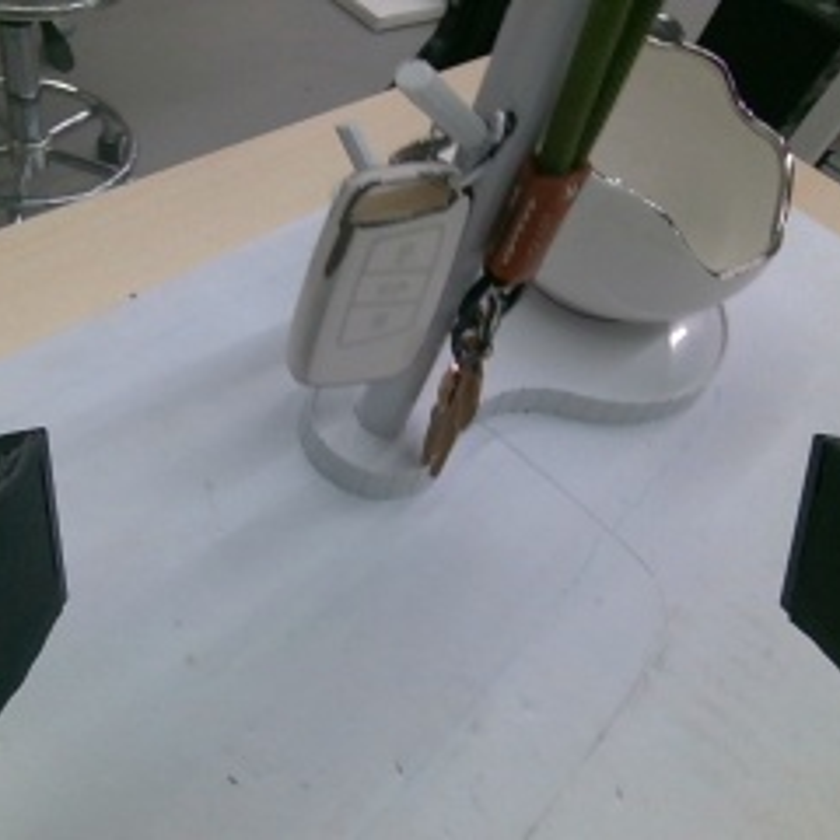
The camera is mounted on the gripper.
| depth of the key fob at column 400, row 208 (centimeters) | 18.5 |
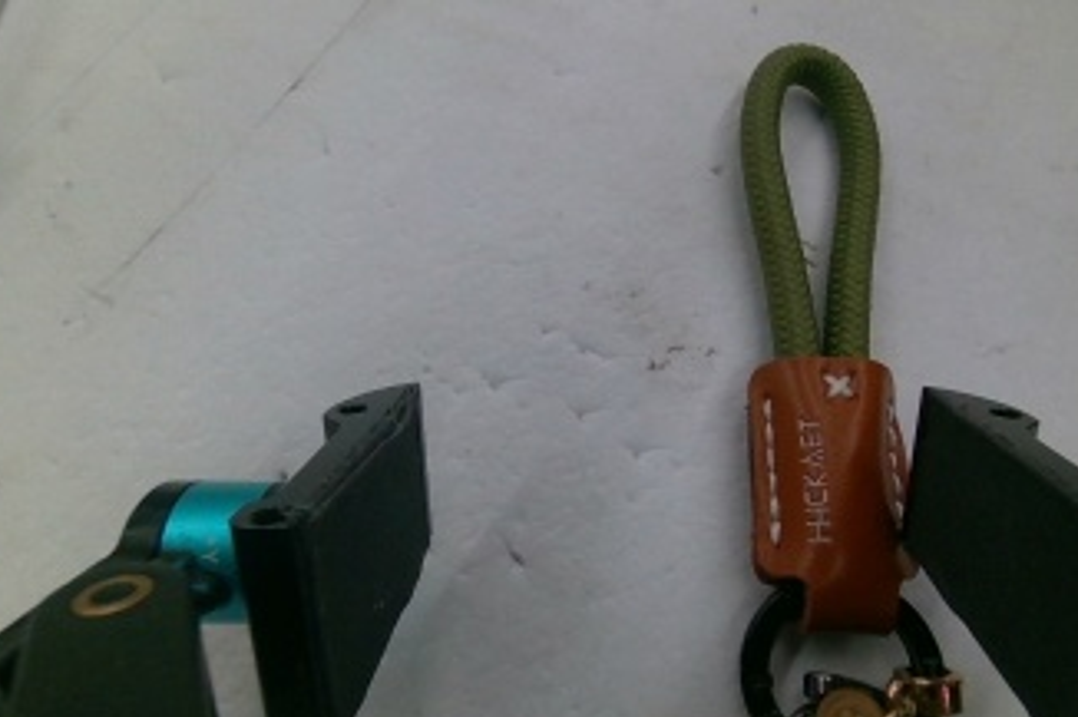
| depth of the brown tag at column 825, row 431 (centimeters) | 10.3 |
